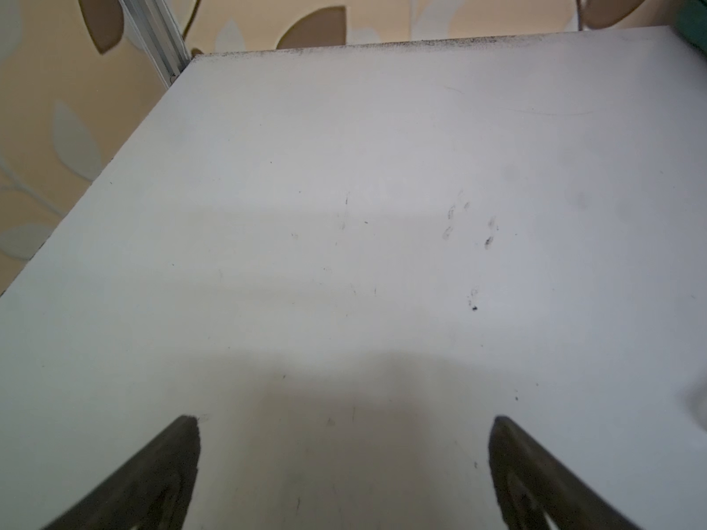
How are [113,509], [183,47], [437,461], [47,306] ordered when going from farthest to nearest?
[183,47]
[47,306]
[437,461]
[113,509]

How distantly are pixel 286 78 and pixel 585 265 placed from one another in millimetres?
314

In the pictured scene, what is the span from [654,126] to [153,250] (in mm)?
374

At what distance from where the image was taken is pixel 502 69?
291 millimetres

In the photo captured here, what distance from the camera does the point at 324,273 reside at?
179mm

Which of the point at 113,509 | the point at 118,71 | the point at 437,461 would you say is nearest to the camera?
the point at 113,509

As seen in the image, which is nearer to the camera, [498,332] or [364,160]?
[498,332]

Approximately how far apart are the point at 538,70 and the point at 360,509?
0.355m

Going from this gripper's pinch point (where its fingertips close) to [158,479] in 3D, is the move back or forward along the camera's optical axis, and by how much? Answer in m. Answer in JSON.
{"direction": "back", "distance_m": 0.022}

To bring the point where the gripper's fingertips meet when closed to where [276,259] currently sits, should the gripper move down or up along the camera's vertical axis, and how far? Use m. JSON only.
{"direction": "up", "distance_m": 0.053}

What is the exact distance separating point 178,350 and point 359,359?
99 mm

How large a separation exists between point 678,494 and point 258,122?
337mm

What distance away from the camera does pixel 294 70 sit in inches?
12.81

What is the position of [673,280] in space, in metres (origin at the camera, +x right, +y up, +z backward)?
(0.168, -0.008, -0.161)

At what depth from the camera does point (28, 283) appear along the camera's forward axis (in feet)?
0.634

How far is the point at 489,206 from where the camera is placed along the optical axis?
198mm

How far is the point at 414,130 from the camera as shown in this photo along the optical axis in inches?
9.81

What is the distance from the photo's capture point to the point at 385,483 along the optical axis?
0.122m

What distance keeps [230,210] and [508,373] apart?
0.199 meters

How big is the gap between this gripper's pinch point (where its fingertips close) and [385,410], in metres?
0.047

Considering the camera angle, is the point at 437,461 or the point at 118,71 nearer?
the point at 437,461

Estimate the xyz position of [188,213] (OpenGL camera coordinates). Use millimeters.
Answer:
(-124, 36, -217)

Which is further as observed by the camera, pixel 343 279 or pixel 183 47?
pixel 183 47

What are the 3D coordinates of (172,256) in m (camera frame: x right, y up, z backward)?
(-0.123, 0.005, -0.196)

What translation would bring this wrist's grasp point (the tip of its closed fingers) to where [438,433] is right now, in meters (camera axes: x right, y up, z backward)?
(0.040, -0.018, -0.035)

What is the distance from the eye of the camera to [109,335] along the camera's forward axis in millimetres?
168

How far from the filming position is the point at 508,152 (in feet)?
0.740
